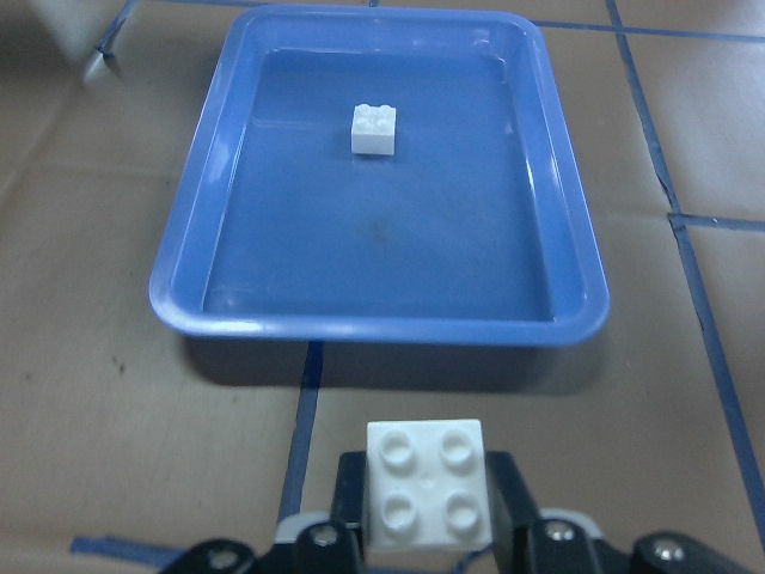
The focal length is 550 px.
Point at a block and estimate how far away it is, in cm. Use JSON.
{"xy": [426, 471], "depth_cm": 14.5}
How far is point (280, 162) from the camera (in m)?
0.418
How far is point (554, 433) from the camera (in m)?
0.298
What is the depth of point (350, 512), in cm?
12.0
